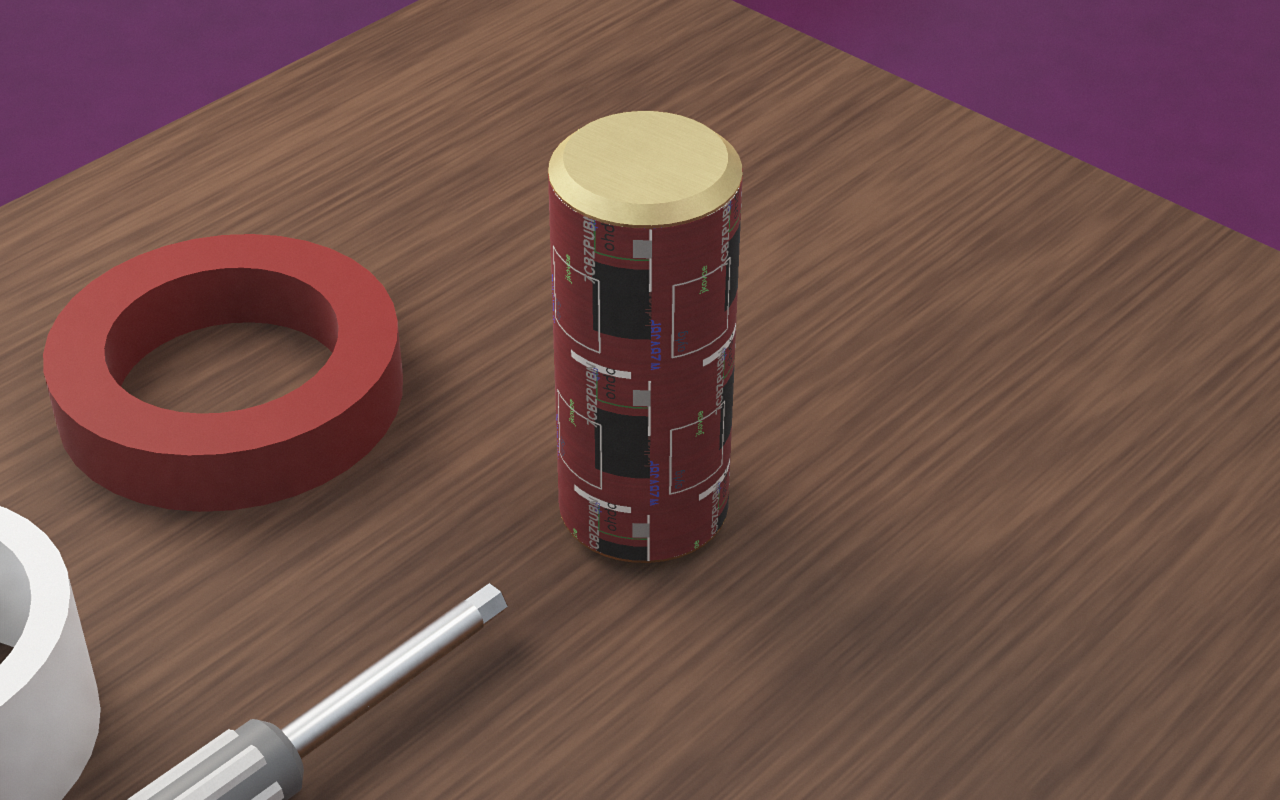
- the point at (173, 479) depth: 0.63 meters
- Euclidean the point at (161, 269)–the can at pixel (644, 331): 0.22 meters
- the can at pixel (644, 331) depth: 0.56 meters
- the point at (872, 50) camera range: 2.41 meters
